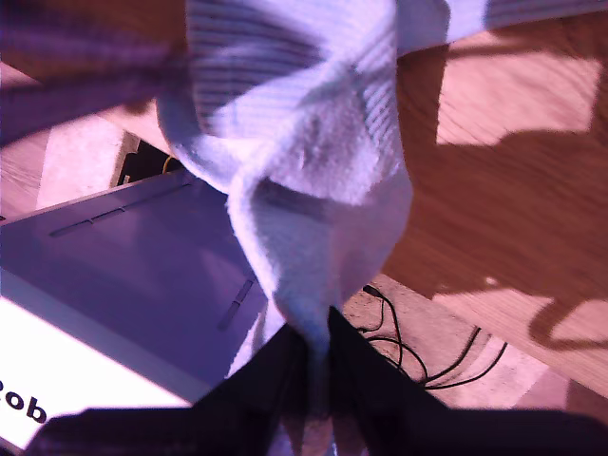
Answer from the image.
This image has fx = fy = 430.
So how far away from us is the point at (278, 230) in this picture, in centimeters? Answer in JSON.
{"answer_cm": 13.0}
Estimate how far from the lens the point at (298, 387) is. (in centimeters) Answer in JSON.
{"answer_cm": 10.0}
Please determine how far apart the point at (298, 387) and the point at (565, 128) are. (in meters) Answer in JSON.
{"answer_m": 0.144}
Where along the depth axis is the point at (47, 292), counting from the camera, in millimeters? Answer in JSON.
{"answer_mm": 299}
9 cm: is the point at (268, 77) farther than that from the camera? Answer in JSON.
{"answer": true}
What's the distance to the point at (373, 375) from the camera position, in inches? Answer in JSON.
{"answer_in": 3.5}
